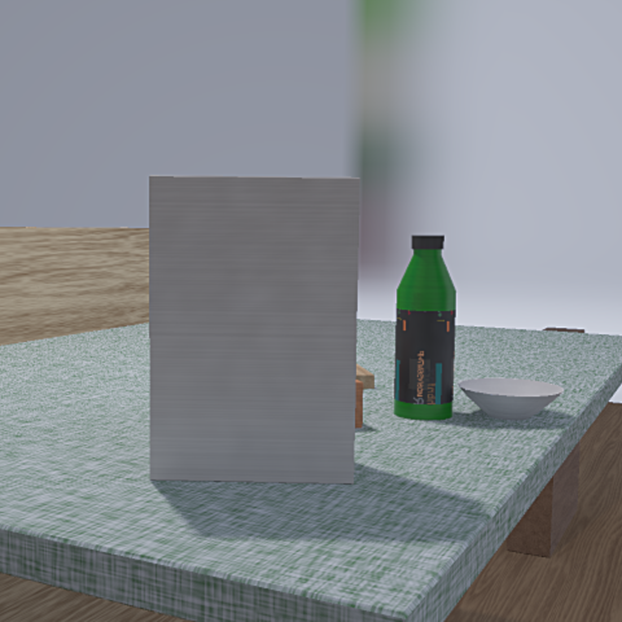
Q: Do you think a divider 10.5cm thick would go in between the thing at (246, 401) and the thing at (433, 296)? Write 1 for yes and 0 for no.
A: 1
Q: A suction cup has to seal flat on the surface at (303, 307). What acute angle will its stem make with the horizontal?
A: 0 degrees
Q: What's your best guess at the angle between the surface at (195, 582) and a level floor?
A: 90 degrees
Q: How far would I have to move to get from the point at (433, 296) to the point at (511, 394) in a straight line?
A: 14.6cm
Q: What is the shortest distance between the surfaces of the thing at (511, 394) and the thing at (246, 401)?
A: 18.5cm
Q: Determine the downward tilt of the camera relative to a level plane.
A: 5 degrees
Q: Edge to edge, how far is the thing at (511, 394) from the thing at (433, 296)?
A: 0.5cm
